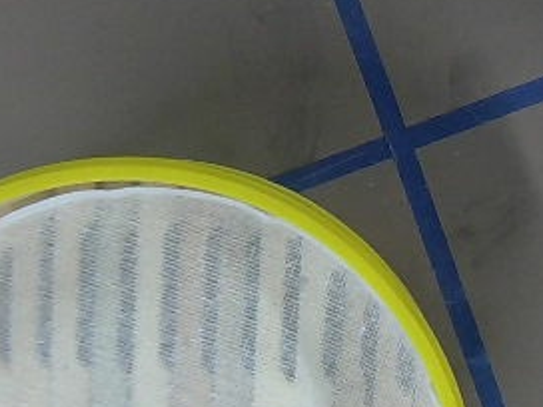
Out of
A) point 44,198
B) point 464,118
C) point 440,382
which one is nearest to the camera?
point 440,382

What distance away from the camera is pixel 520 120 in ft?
1.30

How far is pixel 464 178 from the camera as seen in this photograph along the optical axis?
0.40m

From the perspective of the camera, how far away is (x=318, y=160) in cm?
40.5

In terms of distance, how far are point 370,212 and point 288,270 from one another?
9.7 centimetres

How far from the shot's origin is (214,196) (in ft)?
1.03

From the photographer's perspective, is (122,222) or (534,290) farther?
(534,290)

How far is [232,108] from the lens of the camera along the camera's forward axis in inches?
15.97

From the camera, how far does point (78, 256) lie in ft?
1.06

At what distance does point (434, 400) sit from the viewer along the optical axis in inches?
12.22

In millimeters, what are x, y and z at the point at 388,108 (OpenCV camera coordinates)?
(51, -41, 401)

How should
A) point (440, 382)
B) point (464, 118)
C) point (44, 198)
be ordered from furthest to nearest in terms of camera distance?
point (464, 118) > point (44, 198) > point (440, 382)

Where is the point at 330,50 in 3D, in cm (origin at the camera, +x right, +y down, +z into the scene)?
(2.6, -6.5, 40.1)

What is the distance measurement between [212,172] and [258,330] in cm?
6.3

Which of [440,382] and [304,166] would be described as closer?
[440,382]

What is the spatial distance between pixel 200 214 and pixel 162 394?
2.54 inches

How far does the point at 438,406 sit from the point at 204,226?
0.330 feet

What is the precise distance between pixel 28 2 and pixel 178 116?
0.08m

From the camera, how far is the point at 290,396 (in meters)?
0.32

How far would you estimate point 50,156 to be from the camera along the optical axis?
0.41 metres

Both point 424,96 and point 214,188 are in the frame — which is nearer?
point 214,188

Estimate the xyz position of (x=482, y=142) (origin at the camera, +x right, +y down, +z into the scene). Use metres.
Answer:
(0.092, -0.027, 0.398)

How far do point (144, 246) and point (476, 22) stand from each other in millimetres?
176
